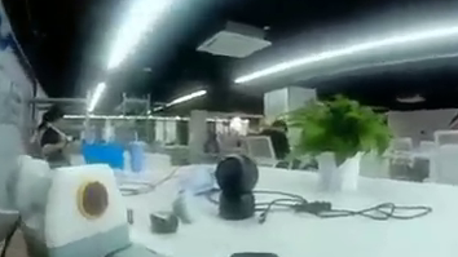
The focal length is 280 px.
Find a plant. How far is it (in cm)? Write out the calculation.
Pixel: (338, 125)
Opposite edges: (331, 99), (348, 158)
Apparent span = sqrt((348 - 331)**2 + (158 - 99)**2) = 61 px
Physical span ~ 19.6 cm
Distance = focal length * physical span / apparent span = 280 * 19.6 / 61 = 90.0 cm
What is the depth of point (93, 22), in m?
3.00
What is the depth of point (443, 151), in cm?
119.6
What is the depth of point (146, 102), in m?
5.29
